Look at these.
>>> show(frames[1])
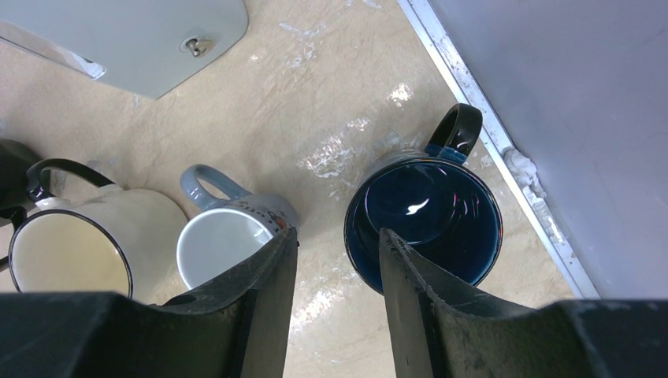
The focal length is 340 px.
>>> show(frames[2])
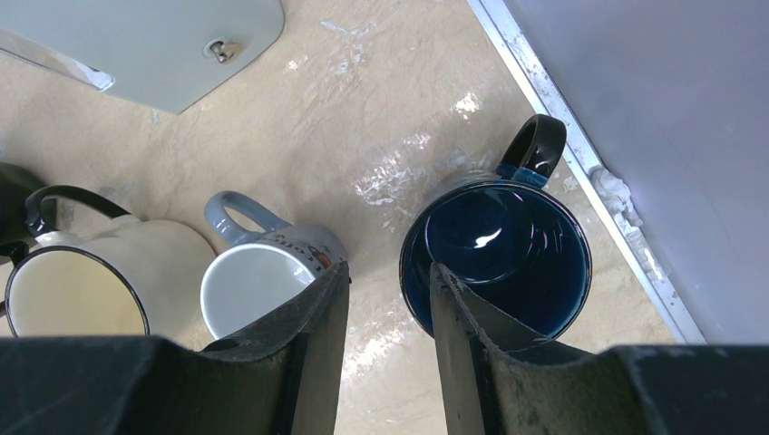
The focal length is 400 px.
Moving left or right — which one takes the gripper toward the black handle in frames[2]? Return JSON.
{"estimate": "left"}
